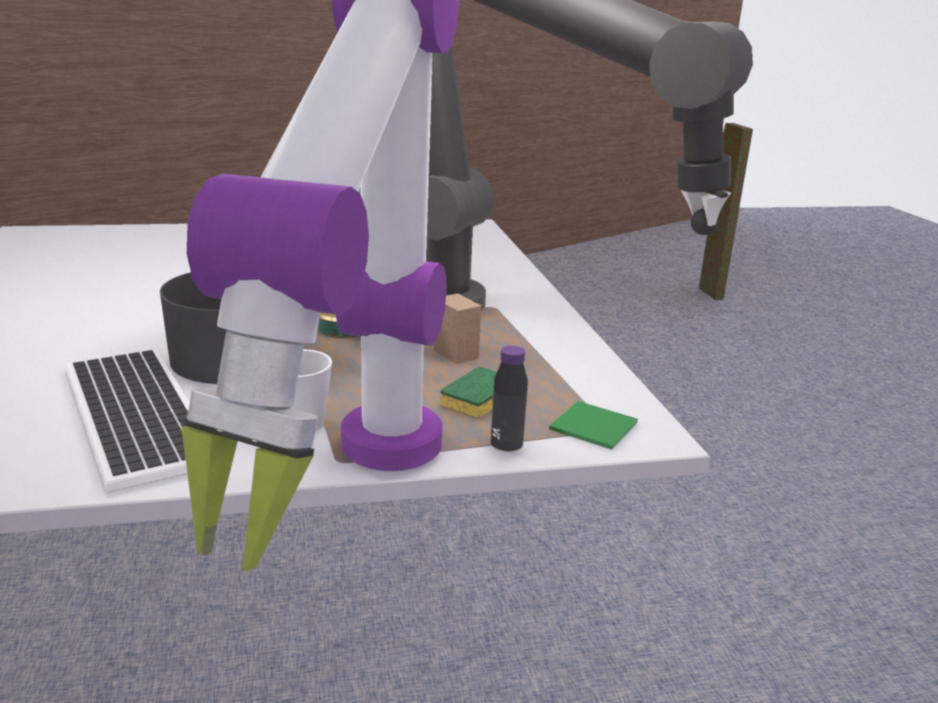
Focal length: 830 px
Q: What is the true 3D distance from the bottle @ (510,401) to the box @ (460,330)? A rough figure will do.
A: 272 mm.
Q: What is the true 3D distance from the tile @ (594,424) to point (787,264)? A rough figure will do.
A: 4294 mm.
Q: What is the true 3D distance from point (696,582) to the keyboard @ (131,416)? A rough figure will do.
A: 1652 mm.
Q: What is the true 3D distance from point (121,131) to point (695,120)? A rough figure will do.
A: 2737 mm.
Q: What is the true 3D distance from point (105,644) to point (718,81)? A rough figure will do.
A: 1781 mm.
Q: Give me the range from the camera to the box @ (460,330). A rough figure will do.
A: 1271 mm.
Q: How far does the tile @ (594,424) lie from the point of view of this shot? A rough figure will do.
A: 1115 mm.
